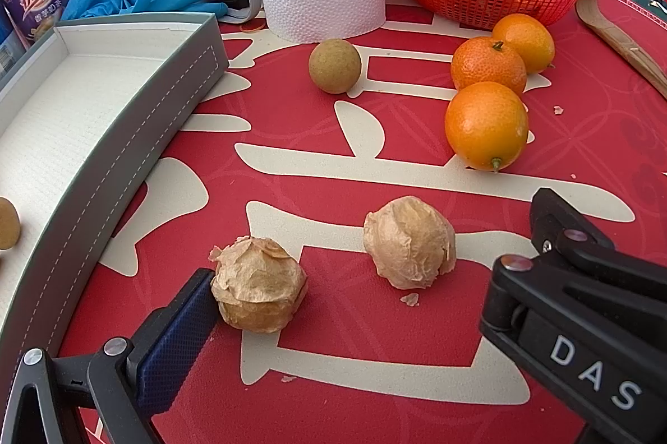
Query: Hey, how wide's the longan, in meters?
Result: 0.025
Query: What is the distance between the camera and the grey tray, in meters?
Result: 0.135
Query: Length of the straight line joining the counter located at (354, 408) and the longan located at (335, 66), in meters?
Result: 0.138
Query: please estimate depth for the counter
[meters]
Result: 0.089
